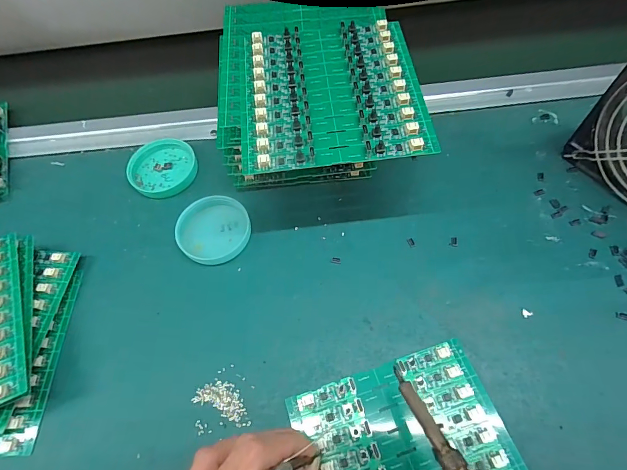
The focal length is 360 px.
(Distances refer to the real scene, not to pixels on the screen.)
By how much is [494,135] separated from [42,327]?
446 mm

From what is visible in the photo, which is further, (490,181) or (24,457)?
(490,181)

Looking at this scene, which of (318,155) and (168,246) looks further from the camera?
(168,246)

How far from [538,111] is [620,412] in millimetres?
286

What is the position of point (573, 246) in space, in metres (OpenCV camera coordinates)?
(0.219, 0.010, 0.300)

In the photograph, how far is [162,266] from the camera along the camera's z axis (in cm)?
31.3

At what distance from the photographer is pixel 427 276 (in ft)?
0.97

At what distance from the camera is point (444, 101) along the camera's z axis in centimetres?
39.5

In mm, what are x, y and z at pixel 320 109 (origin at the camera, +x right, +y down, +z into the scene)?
(5, -93, 265)

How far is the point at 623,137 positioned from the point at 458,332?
0.687ft

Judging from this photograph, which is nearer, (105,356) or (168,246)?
(105,356)

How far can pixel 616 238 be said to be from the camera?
0.30m

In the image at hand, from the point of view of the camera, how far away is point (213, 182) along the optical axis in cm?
36.0

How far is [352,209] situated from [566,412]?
217 millimetres

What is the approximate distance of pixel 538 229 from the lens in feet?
1.02

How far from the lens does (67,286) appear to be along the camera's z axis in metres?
0.30

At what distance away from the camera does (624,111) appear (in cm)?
28.0

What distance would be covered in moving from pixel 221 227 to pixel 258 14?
19.3 cm

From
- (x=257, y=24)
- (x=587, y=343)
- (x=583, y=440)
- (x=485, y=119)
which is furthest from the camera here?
(x=485, y=119)

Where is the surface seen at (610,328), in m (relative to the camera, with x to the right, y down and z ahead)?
(0.222, 0.070, 0.266)

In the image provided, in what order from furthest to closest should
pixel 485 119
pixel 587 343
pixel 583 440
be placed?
pixel 485 119
pixel 587 343
pixel 583 440

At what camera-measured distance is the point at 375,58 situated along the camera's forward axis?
0.28m

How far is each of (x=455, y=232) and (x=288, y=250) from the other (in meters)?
0.15
